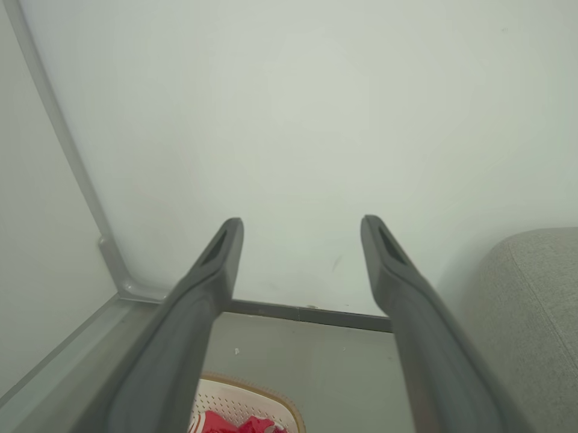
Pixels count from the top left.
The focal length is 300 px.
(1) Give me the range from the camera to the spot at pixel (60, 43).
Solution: It's roughly 564 mm from the lens.
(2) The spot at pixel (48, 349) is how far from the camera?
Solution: Estimated at 644 mm.
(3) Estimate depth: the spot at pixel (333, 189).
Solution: About 557 mm.
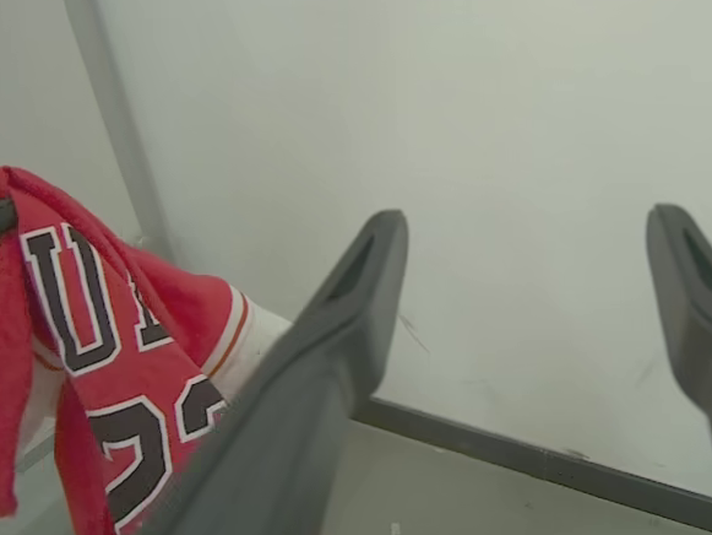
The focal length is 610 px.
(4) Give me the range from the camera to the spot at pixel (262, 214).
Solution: It's roughly 711 mm from the lens.
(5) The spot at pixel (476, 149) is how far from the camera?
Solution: Estimated at 508 mm.
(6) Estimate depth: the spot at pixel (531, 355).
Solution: About 596 mm.
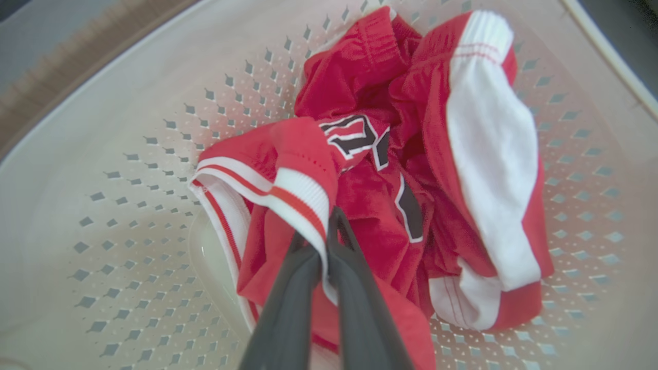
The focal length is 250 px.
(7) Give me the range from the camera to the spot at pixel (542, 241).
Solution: It's roughly 132 mm from the lens.
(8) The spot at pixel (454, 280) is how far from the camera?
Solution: Estimated at 159 mm.
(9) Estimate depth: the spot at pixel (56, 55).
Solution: About 71 mm.
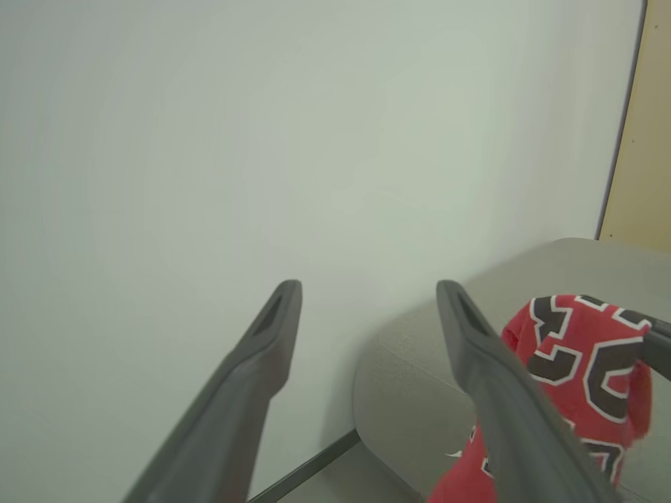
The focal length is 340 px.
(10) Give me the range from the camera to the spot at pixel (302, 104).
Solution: It's roughly 494 mm from the lens.
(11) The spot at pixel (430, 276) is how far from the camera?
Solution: Estimated at 786 mm.
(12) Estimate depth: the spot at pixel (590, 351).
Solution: About 175 mm.
